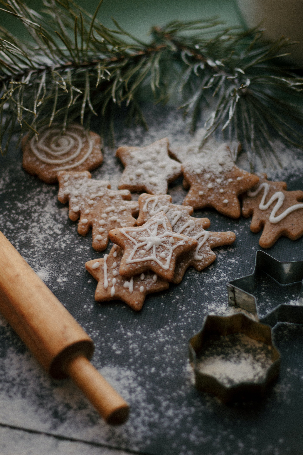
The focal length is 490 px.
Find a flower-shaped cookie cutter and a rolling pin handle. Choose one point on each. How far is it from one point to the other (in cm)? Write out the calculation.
Flower-shaped cookie cutter: pixel (228, 330), depth ≈ 35.3 cm
Rolling pin handle: pixel (98, 390), depth ≈ 30.5 cm
Gap in the image plane ≈ 9.3 cm
Depth gap = 35.3 - 30.5 = 4.8 cm
Straight-line distance = sqrt(gap in the image plane^2 + depth gap^2) = sqrt(9.3^2 + 4.8^2) = 10.5 cm
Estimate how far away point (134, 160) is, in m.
0.455
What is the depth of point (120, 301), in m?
0.379
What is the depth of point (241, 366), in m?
0.339
